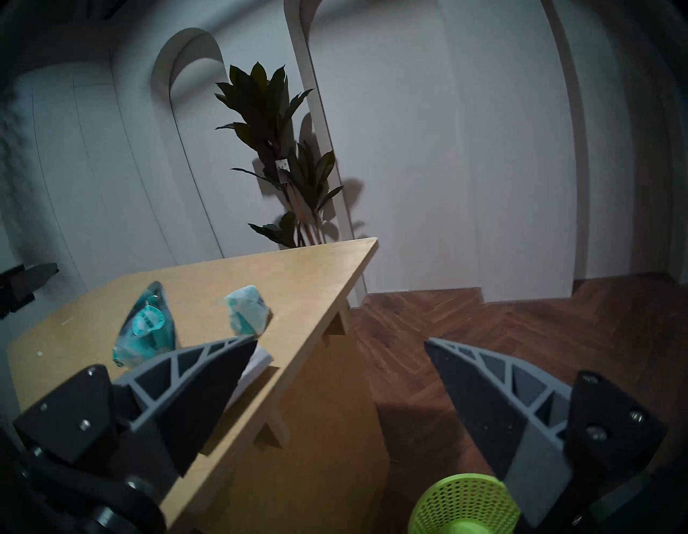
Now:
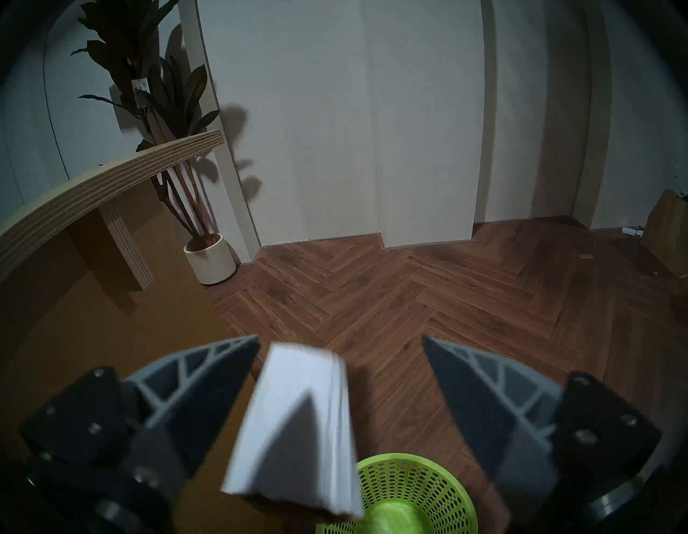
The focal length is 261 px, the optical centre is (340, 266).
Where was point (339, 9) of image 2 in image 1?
[439, 93]
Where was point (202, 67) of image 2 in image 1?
[331, 152]
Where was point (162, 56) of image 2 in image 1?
[297, 140]
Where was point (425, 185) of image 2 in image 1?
[524, 244]
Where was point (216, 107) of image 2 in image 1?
[339, 181]
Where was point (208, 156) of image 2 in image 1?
[331, 220]
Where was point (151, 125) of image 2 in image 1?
[290, 196]
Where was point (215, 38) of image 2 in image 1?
[336, 122]
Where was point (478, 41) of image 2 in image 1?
[565, 112]
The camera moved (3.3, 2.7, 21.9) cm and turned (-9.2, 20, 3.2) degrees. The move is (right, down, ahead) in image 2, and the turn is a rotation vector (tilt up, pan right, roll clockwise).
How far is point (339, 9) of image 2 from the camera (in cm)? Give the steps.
Same point in image 1: (439, 93)
Lens distortion: too large to triangulate
Depth by eye ≈ 101.1 cm
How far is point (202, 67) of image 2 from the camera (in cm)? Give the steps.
Same point in image 1: (331, 152)
Lens distortion: too large to triangulate
Depth by eye ≈ 93.4 cm
